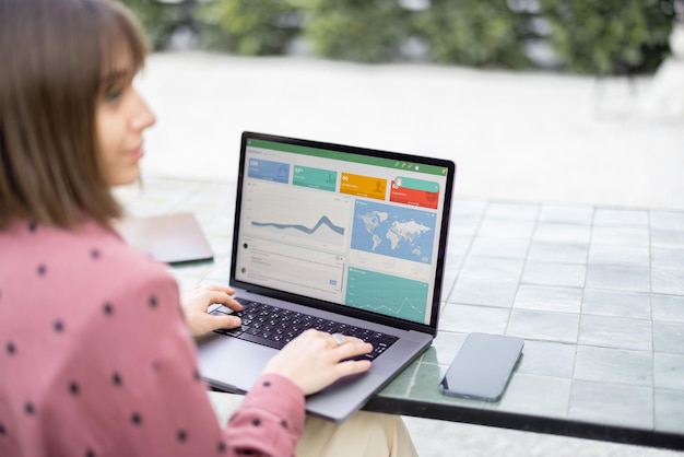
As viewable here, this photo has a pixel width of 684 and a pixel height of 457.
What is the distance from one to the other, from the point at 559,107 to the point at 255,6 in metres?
3.38

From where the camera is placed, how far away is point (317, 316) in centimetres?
161

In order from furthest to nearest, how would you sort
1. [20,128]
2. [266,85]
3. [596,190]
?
[266,85], [596,190], [20,128]

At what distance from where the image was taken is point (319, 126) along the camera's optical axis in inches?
247

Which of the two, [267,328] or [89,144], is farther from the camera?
[267,328]

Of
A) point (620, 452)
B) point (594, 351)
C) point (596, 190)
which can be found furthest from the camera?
point (596, 190)

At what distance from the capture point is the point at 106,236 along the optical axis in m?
1.02

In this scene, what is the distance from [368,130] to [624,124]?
1801 millimetres

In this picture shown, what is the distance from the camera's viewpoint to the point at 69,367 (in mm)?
957

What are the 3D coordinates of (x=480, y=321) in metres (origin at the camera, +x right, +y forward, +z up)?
(0.25, 1.65, -0.17)

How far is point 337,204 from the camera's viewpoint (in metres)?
1.61

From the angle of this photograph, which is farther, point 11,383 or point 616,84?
point 616,84

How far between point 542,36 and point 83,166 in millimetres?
7640

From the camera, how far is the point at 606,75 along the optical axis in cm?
775

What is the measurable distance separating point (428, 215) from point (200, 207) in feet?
3.09

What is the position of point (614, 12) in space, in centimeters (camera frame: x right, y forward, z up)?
(230, 764, 182)

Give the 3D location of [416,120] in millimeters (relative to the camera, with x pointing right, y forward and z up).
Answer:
(535, 6477, 769)

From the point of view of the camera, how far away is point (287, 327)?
1.57 meters

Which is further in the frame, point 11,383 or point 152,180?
point 152,180

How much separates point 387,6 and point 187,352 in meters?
7.63

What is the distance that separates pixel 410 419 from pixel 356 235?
1275 mm

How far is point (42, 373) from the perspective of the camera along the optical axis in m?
0.97

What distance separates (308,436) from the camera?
1.43m
